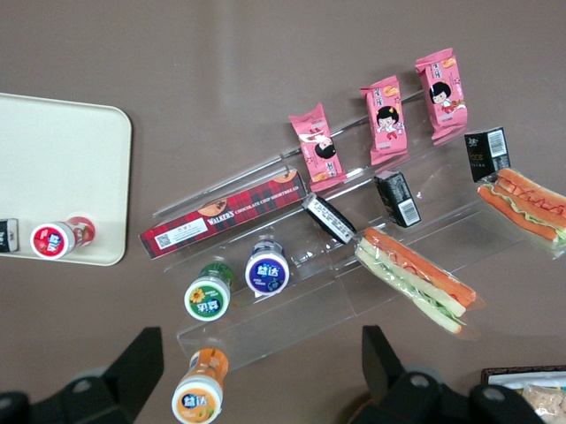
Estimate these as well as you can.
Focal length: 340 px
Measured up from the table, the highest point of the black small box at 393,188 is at 5.7 in.
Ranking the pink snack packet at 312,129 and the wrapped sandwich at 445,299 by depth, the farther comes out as the pink snack packet.
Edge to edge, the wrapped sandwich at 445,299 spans 1.8 in.
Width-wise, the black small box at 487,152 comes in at 2.1 in.
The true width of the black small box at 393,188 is 1.5 in.
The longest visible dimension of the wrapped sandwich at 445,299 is 5.5 in.
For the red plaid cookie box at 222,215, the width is 1.6 in.
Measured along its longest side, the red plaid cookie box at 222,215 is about 9.4 in.
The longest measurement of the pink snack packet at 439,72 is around 4.6 in.
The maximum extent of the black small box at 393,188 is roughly 3.1 in.
